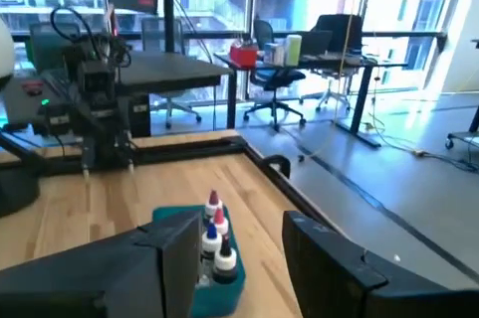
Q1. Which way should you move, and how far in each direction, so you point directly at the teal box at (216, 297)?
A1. left: 0.9 cm, down: 24.3 cm

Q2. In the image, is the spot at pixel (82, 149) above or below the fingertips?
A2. above

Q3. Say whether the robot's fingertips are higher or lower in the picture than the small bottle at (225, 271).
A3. higher

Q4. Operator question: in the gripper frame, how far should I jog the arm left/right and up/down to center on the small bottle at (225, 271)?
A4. right: 0.2 cm, down: 20.9 cm

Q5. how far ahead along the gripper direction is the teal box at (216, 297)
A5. around 23.2 cm

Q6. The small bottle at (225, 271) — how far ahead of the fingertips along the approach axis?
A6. around 24.0 cm

